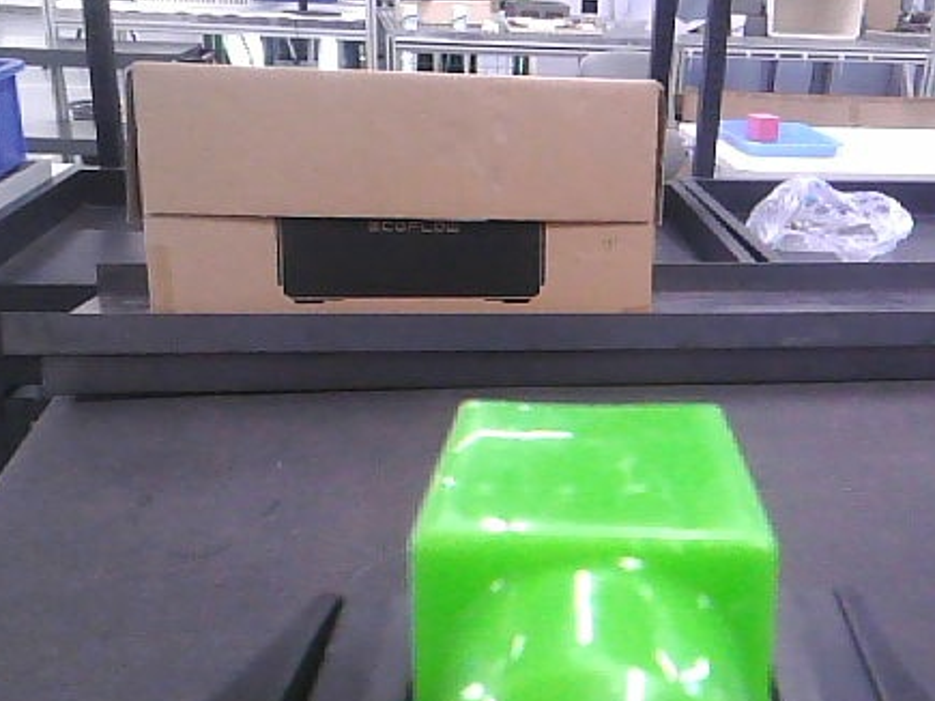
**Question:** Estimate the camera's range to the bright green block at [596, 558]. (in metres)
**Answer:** 0.088 metres

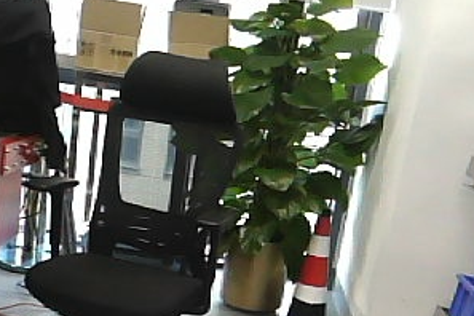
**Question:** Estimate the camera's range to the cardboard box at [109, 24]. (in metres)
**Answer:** 3.135 metres

